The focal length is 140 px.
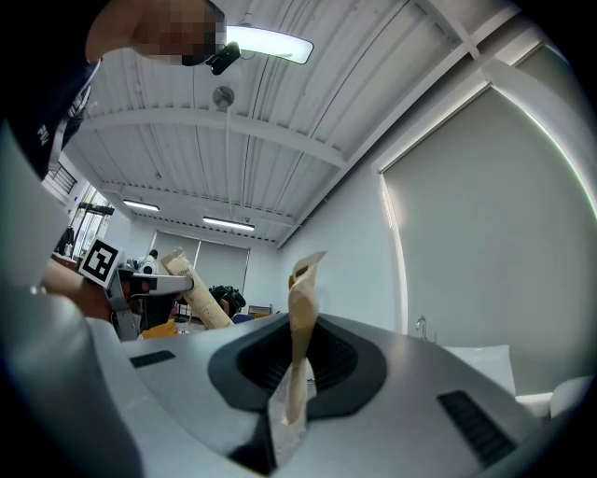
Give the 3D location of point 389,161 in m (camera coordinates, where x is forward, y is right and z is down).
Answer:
(1.380, 1.054, -0.957)

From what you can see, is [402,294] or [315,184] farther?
[315,184]

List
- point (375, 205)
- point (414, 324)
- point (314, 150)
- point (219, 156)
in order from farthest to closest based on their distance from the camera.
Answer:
1. point (219, 156)
2. point (314, 150)
3. point (375, 205)
4. point (414, 324)

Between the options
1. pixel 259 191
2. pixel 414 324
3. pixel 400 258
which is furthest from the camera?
pixel 259 191

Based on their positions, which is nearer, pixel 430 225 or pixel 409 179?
pixel 430 225

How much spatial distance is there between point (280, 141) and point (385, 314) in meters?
2.054

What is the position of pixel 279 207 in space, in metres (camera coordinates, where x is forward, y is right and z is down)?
(3.106, -0.483, -0.760)

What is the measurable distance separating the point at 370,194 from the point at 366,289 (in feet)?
3.366

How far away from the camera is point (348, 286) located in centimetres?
151.0

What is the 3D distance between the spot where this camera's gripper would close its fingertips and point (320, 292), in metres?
2.071

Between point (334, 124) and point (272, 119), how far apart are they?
28.72 inches

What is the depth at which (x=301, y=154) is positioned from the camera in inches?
70.91

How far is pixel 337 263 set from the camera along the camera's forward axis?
71.06 inches

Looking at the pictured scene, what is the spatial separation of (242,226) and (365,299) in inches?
115.92

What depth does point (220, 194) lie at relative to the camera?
2.694 m

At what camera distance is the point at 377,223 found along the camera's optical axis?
1293 mm

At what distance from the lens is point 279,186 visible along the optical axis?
2458mm

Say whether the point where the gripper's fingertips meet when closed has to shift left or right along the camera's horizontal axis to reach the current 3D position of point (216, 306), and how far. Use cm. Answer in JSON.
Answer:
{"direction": "left", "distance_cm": 15.2}

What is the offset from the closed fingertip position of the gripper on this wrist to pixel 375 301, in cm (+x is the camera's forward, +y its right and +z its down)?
(100.9, 67.2, 47.9)

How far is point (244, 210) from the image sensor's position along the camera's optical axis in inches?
120.31

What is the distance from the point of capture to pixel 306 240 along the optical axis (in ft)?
9.777

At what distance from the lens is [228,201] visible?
2916 millimetres

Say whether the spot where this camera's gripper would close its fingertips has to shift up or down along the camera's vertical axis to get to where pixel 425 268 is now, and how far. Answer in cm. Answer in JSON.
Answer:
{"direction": "down", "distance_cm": 16.8}

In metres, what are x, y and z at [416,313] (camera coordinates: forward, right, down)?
(0.887, 0.949, 0.590)

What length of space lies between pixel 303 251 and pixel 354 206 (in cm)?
161.3

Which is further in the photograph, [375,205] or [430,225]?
[375,205]

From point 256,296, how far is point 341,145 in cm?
463.3
